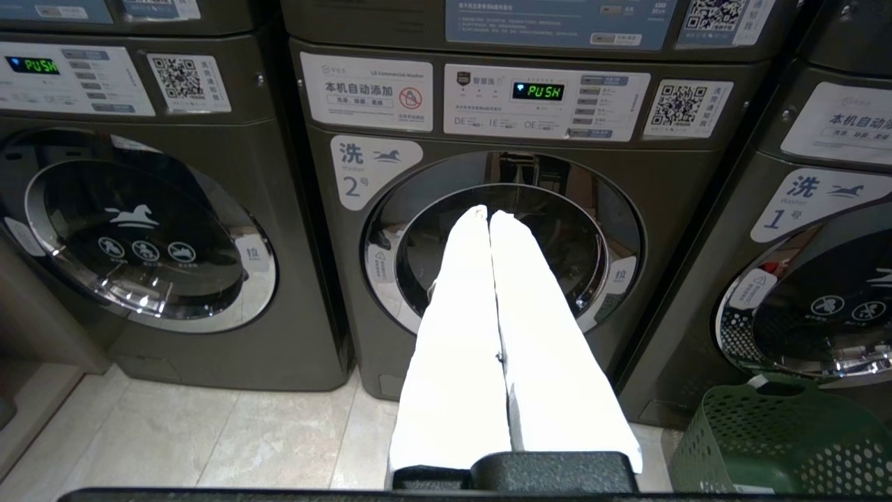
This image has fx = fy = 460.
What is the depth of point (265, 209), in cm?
84.9
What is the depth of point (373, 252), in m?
0.89
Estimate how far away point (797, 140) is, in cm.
65.9
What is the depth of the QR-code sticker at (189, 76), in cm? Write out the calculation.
Physical span ≈ 8.7 cm
Endpoints: (189, 55), (189, 112)
Apparent span = 112 - 55 = 57 px
Distance from the camera = focal length * physical span / apparent span = 460 * 8.7 / 57 = 70.2 cm
